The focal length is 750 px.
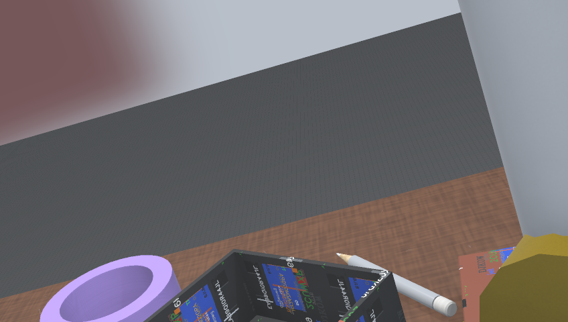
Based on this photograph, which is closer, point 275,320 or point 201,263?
point 275,320

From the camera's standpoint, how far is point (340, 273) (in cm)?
48.8

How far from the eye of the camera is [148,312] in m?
0.549

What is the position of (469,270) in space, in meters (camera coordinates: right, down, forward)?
(0.122, 0.072, 0.495)

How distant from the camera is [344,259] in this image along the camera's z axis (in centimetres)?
60.8

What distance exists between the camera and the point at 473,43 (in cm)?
26.9

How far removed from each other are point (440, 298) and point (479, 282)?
1.57 inches

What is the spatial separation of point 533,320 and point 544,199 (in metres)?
0.046

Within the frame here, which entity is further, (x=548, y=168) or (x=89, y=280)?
(x=89, y=280)

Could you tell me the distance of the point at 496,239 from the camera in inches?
22.87

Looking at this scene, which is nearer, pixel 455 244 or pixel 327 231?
pixel 455 244

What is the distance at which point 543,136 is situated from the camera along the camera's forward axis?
0.841 feet

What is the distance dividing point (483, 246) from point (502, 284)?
306mm

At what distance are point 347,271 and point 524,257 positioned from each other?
22.1 cm

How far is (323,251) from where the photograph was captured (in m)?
0.645

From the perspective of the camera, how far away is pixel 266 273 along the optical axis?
1.768 ft

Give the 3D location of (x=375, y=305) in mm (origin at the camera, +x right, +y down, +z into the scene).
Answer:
(55, 86, 451)

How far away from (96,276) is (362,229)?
0.756 feet

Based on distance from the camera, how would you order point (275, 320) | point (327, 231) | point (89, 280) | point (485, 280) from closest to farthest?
point (485, 280) → point (275, 320) → point (89, 280) → point (327, 231)

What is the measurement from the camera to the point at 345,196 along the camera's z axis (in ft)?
8.902

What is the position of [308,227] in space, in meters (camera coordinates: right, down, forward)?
(0.023, 0.062, 0.695)

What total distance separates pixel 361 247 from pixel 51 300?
0.256 metres

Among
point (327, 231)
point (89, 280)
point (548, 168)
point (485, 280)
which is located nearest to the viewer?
point (548, 168)
